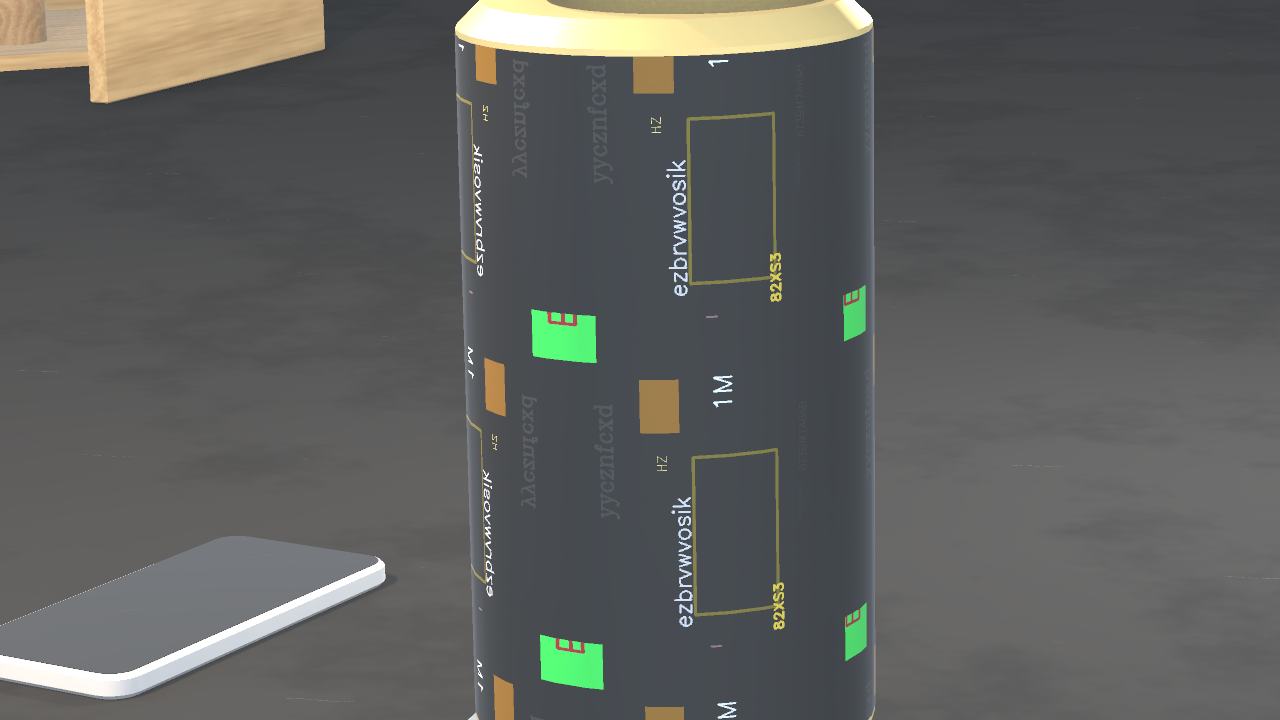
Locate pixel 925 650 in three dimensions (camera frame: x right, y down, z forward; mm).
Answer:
(91, 92, 1065)

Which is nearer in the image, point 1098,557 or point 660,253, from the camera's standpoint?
point 660,253

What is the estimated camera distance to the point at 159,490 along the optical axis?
4.179ft

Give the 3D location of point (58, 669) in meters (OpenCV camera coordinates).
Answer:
(-0.180, 0.096, 1.038)

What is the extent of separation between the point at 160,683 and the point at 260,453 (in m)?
0.289

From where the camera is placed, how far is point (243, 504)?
4.107 ft

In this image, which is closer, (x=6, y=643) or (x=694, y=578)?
(x=694, y=578)

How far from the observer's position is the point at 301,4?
2.456 meters

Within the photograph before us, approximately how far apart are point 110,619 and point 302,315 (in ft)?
1.658

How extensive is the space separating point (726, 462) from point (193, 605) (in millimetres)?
611

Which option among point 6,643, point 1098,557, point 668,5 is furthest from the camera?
point 1098,557

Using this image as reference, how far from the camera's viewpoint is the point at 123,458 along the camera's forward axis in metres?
1.322

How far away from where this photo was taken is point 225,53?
2369 mm

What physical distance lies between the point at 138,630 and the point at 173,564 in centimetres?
7.5

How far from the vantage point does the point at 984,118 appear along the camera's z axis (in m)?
2.126

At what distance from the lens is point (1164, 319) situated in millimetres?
1537

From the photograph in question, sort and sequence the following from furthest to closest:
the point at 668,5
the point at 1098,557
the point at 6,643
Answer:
the point at 1098,557
the point at 6,643
the point at 668,5

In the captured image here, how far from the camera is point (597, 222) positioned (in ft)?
1.659

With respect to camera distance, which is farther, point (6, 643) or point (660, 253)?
point (6, 643)

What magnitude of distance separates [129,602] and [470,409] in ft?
1.935

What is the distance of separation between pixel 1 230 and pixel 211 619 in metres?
0.769

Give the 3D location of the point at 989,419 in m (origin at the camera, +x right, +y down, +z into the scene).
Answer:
(0.142, 0.024, 1.359)

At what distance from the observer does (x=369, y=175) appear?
1.959 metres
